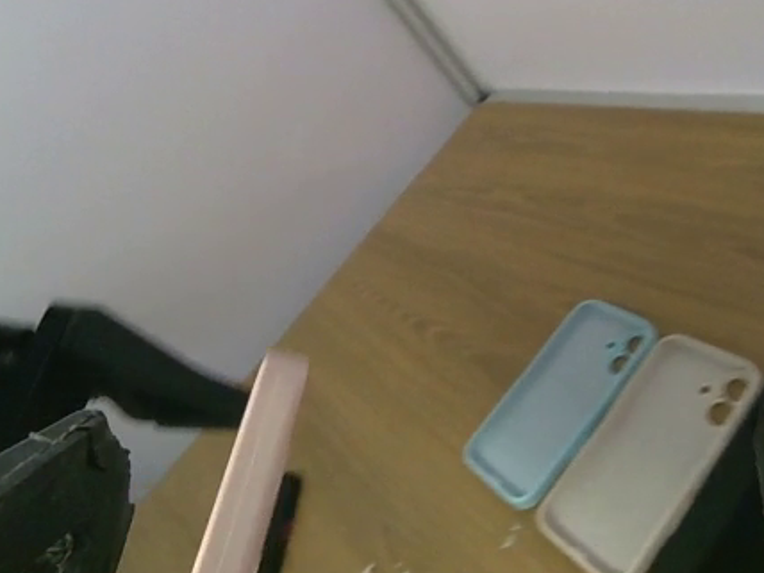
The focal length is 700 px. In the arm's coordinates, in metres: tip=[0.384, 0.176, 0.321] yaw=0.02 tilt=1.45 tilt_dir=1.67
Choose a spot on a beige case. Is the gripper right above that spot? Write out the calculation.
Beige case: at (652, 457)
Spot straight below the gripper: below the picture
Gap right in the picture ≈ -0.054 m
Gap up in the picture ≈ 0.196 m
Picture right, in the arm's axes = (cos(yaw), sin(yaw)) = (cos(0.02), sin(0.02)) = (1.000, 0.020)
Picture up, in the arm's axes = (-sin(yaw), cos(yaw)) = (-0.020, 1.000)
Move = gap right · picture right + gap up · picture up = -0.054 · (1.000, 0.020) + 0.196 · (-0.020, 1.000) = (-0.058, 0.195) m
Goal = tip + move = (0.384, 0.176) + (-0.058, 0.195) = (0.326, 0.371) m
Length of the move = √((-0.058)² + 0.195²) = 0.203 m
Lined up (within 0.02 m)? 0.203 ≥ 0.02, so no
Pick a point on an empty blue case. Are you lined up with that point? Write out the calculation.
Empty blue case: at (557, 400)
Spot straight below the gripper: below the picture
Gap right in the picture ≈ -0.109 m
Gap up in the picture ≈ 0.266 m
Picture right, in the arm's axes = (cos(yaw), sin(yaw)) = (cos(0.02), sin(0.02)) = (1.000, 0.020)
Picture up, in the arm's axes = (-sin(yaw), cos(yaw)) = (-0.020, 1.000)
Move = gap right · picture right + gap up · picture up = -0.109 · (1.000, 0.020) + 0.266 · (-0.020, 1.000) = (-0.114, 0.264) m
Goal = tip + move = (0.384, 0.176) + (-0.114, 0.264) = (0.270, 0.440) m
Length of the move = √((-0.114)² + 0.264²) = 0.288 m
Lined up (within 0.02 m)? 0.288 ≥ 0.02, so no
